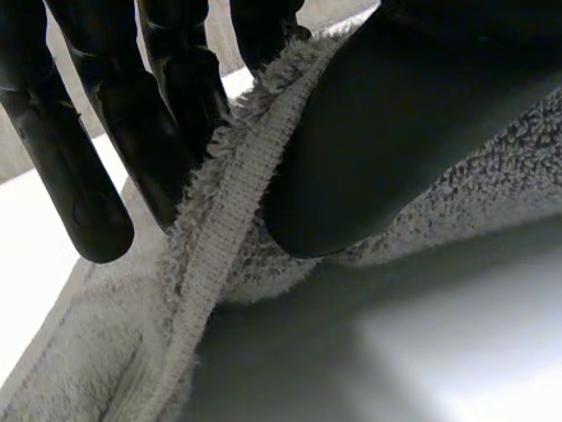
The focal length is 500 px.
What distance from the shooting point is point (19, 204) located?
1.620 ft

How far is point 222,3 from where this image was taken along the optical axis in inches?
26.03

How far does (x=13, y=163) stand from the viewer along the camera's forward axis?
1.990 ft

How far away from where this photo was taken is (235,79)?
2.142ft

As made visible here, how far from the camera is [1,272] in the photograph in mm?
352
